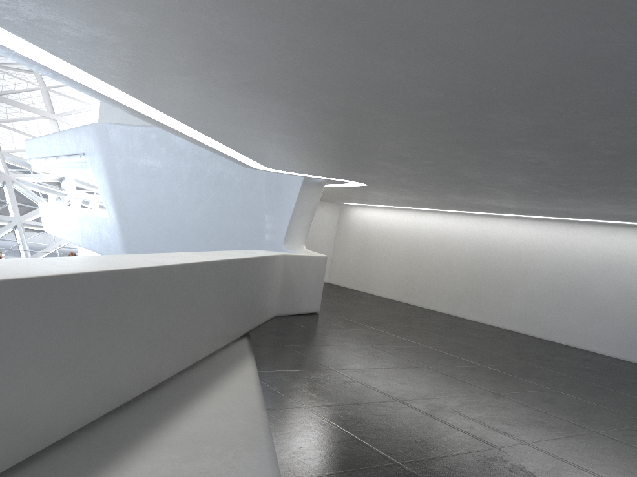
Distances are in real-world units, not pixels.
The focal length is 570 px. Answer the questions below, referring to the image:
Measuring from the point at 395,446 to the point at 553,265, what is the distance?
44.1 ft

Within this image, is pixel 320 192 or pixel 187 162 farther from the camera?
pixel 187 162

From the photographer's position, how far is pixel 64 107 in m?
51.4

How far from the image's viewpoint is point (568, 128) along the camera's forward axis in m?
6.37

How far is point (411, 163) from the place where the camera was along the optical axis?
34.9 feet

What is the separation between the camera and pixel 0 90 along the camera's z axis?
4888 centimetres

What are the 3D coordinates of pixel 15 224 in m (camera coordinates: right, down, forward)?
(-24.56, -1.15, 46.56)

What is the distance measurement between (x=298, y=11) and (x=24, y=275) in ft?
10.4

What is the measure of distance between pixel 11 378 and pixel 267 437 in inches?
118

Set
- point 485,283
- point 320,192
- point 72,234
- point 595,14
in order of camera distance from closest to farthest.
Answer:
1. point 595,14
2. point 320,192
3. point 485,283
4. point 72,234

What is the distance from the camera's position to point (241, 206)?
70.0ft

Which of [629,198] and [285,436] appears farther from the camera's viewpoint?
[629,198]

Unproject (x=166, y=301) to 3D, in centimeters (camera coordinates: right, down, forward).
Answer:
(-207, 85, 780)

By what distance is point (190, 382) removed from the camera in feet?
28.0

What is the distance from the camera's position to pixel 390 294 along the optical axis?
24178 millimetres

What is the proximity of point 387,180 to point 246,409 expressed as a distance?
7.93 m

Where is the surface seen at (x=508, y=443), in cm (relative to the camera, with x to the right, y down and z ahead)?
(250, 269, 751)

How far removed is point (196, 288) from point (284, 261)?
21.0 ft

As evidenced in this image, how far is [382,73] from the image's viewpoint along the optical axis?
510 centimetres

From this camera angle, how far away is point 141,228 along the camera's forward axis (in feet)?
77.9

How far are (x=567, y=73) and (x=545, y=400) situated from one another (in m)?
7.29

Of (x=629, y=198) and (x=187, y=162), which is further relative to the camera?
(x=187, y=162)

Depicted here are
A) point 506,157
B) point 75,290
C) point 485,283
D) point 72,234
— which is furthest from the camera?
point 72,234
